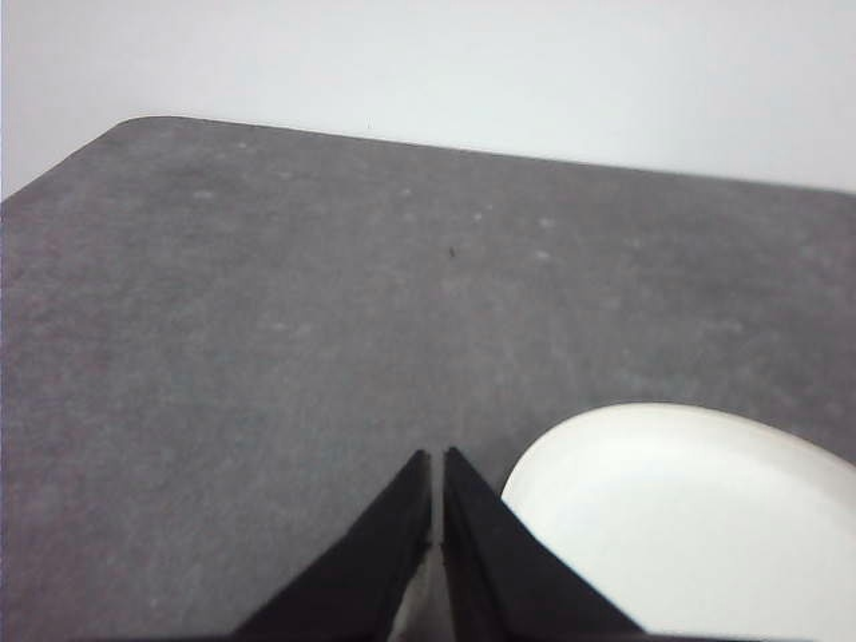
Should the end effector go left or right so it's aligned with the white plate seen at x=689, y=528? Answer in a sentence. The white plate seen at x=689, y=528 is positioned to the gripper's right.
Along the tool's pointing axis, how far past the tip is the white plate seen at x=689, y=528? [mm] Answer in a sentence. To be level with the white plate seen at x=689, y=528, the gripper must still advance 119 mm.
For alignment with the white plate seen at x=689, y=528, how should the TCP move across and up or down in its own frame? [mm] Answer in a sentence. To line the gripper up with the white plate seen at x=689, y=528 in its own frame, it should move 112 mm to the right and 112 mm down.
